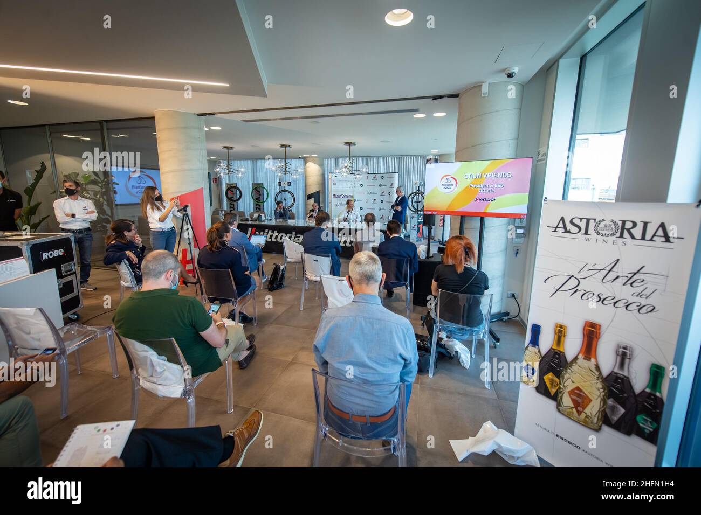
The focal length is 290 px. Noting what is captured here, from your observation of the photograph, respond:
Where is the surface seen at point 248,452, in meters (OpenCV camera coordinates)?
(-0.63, 1.21, 1.77)

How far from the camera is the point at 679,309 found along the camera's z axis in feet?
4.07

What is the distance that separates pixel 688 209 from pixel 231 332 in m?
2.62

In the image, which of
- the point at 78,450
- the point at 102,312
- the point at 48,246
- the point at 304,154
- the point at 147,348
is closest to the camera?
the point at 78,450

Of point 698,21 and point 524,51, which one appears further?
point 524,51

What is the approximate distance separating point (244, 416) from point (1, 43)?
3.82m

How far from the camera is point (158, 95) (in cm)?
404

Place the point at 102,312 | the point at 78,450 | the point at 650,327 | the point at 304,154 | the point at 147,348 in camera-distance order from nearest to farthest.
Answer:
the point at 78,450
the point at 650,327
the point at 147,348
the point at 102,312
the point at 304,154

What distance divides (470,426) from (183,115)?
5.95 metres

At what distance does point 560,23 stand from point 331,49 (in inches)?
75.1

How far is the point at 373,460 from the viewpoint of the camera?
5.81 ft

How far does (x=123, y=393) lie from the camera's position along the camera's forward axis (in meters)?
2.30

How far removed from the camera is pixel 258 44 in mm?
2676

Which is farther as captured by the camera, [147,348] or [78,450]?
[147,348]

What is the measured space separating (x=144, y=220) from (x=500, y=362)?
28.6 feet

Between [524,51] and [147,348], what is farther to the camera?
[524,51]

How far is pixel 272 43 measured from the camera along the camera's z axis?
2639 mm

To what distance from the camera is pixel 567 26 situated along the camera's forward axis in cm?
232

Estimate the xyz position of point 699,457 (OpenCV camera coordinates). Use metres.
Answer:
(1.65, 0.95, 1.35)

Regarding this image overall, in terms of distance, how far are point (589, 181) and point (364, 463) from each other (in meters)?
3.31

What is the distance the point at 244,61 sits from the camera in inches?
111

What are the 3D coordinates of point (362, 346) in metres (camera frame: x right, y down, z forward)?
(0.06, 0.42, 1.36)

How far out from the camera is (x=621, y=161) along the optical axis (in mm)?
1876
